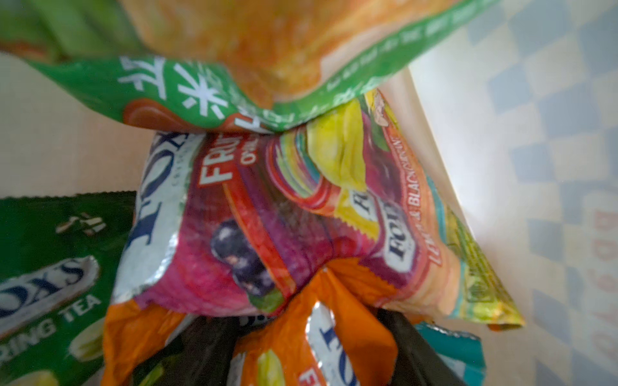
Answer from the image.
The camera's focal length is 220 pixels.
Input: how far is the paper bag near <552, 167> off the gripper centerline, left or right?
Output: right by 2.7 in
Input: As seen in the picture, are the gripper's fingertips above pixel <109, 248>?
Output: no
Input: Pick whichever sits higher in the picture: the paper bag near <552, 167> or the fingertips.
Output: the paper bag near <552, 167>
